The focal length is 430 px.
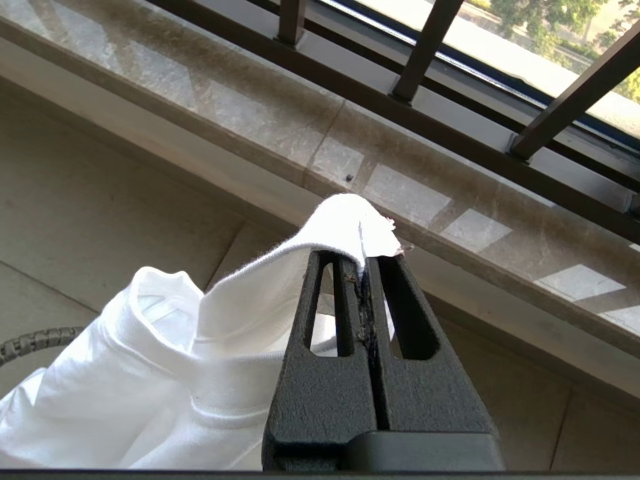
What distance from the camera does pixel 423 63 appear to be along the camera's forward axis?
36.4 cm

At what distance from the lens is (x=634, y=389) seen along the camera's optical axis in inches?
24.89

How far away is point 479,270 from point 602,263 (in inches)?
5.28

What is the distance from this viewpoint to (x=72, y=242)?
27.00 inches

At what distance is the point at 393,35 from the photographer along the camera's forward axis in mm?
463

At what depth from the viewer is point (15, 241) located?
2.226 ft

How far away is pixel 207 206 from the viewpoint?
2.366 ft

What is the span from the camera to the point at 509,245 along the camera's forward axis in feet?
1.548

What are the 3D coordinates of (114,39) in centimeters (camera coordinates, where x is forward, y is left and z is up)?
(48.3, 23.3, 22.7)

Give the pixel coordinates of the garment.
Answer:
[154, 387]

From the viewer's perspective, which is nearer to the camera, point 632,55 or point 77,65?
point 632,55

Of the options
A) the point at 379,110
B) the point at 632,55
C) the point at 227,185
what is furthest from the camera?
the point at 227,185

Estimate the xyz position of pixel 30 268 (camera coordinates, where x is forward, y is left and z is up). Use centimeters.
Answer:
(67.0, 45.5, -4.4)

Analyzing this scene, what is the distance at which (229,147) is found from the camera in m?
0.497

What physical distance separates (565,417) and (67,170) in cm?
90.4

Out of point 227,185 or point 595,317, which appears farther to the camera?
point 227,185

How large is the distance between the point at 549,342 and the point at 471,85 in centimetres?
39.8

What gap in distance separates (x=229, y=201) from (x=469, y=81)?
400 millimetres
